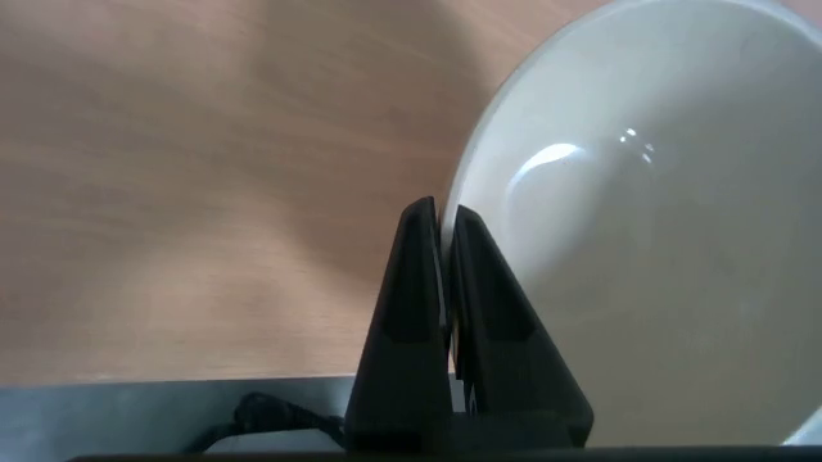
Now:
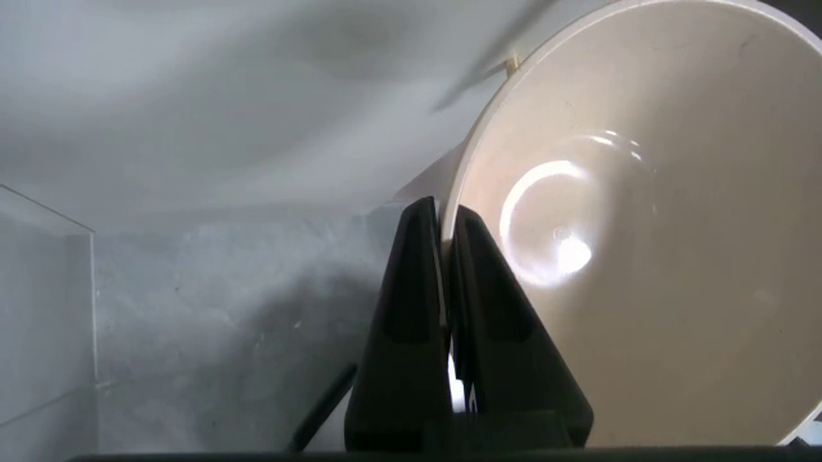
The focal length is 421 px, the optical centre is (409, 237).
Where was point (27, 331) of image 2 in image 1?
out of view
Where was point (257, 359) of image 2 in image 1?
[121, 411]
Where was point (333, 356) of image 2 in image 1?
[200, 415]
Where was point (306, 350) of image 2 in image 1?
[174, 408]
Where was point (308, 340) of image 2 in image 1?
[178, 398]
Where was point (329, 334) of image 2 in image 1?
[201, 394]
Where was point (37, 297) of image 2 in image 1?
out of view
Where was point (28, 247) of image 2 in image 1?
out of view
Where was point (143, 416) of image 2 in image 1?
out of view
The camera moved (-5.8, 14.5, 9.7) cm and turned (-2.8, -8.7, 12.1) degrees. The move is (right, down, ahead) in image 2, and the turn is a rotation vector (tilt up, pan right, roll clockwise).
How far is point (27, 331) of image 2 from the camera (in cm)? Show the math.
Match in image 1: out of view, so can't triangulate
Depth by eye ≈ 44.0 cm
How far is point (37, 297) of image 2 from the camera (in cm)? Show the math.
Match in image 1: out of view, so can't triangulate
Depth by eye ≈ 46.1 cm
